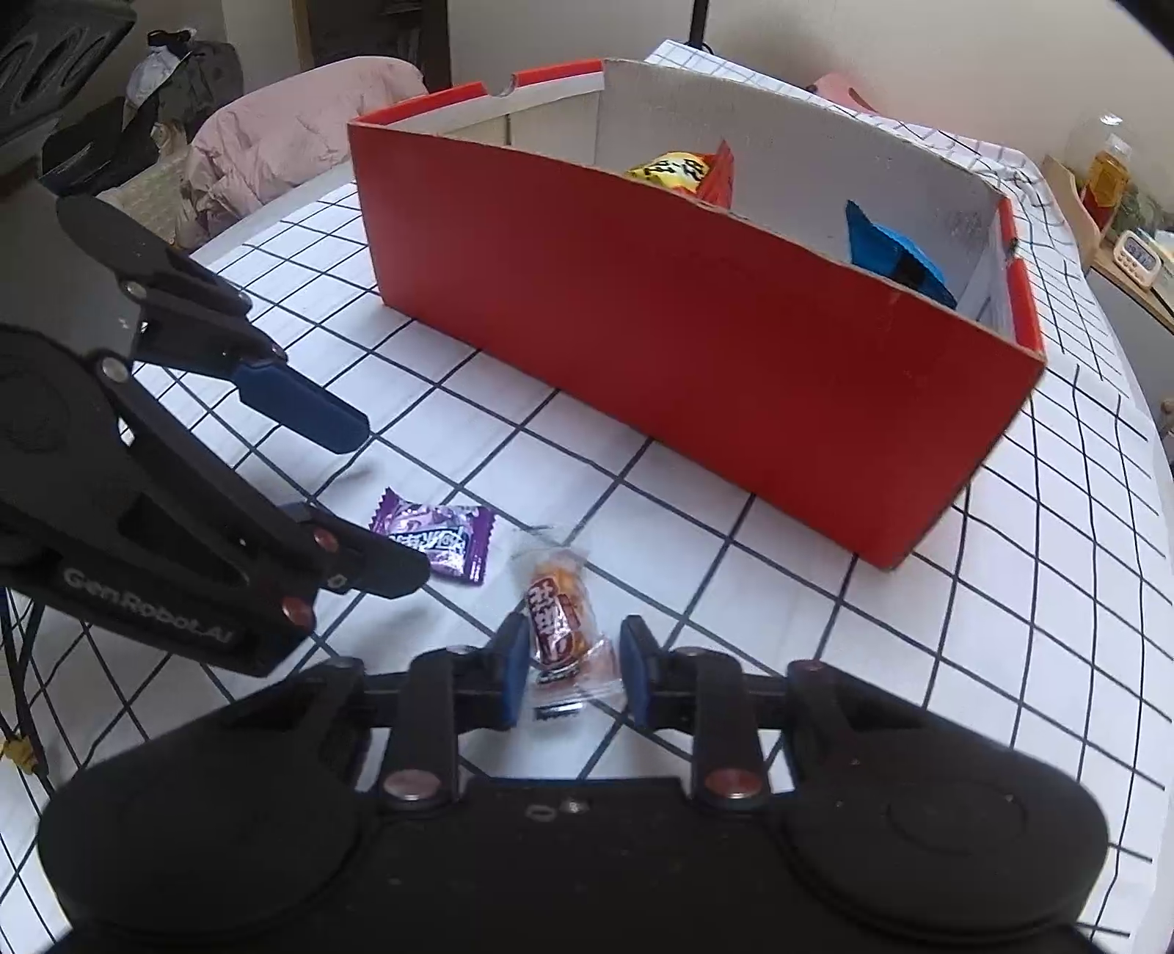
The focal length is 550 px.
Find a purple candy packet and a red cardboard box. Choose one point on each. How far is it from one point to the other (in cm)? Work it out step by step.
Purple candy packet: pixel (441, 539), depth ≈ 18.2 cm
Red cardboard box: pixel (705, 351), depth ≈ 16.8 cm
Gap in the image plane ≈ 10.7 cm
Depth gap = 18.2 − 16.8 = 1.4 cm
Distance = √(gap in the image plane² + depth gap²) = √(10.7² + 1.4²) = 10.8 cm
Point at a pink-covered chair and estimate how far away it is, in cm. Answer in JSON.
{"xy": [293, 124], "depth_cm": 73.3}
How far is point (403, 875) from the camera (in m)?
0.042
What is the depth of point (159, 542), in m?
0.072
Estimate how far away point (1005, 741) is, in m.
0.144
